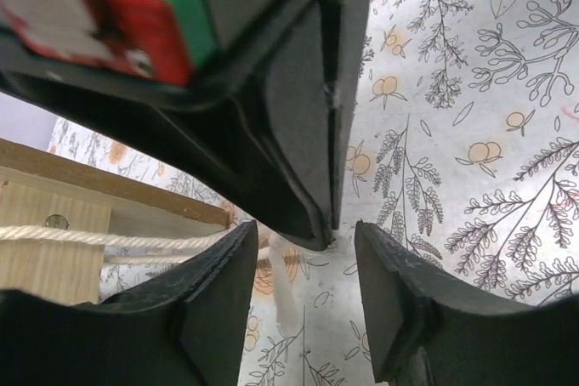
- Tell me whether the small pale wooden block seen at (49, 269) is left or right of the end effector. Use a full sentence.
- The side of the gripper that the small pale wooden block seen at (49, 269) is on is the left.
